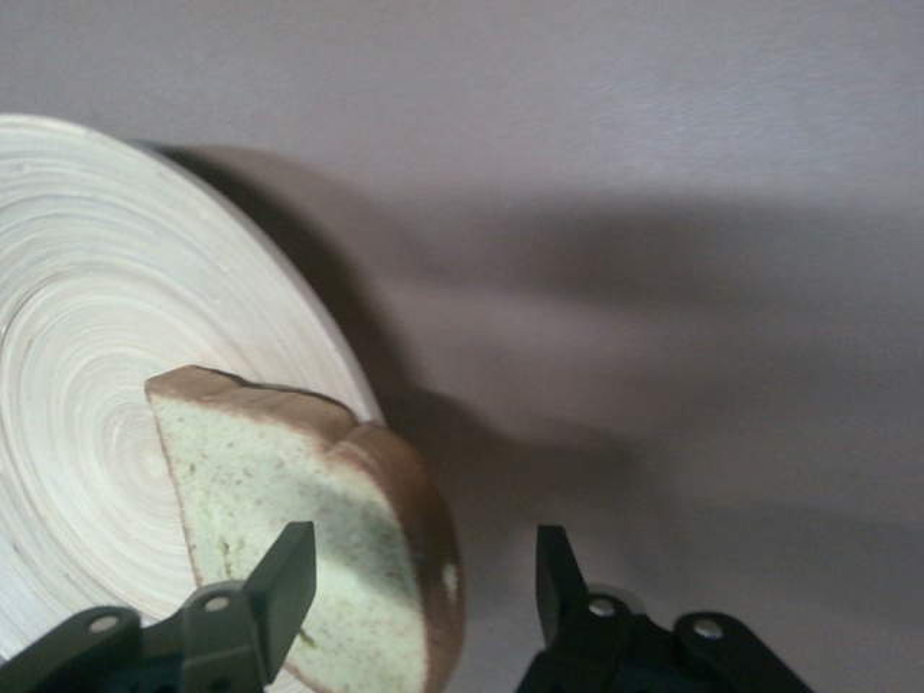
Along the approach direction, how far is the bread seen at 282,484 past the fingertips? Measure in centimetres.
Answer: 1.7 centimetres
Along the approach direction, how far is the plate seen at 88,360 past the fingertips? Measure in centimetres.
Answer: 8.9 centimetres
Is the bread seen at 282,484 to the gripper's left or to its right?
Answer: Left
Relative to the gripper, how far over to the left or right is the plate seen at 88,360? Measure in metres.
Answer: Left 0.156 metres
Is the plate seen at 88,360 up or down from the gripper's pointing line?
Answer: Up
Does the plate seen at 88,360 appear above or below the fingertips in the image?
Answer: Above
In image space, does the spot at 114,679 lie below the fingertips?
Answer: Yes
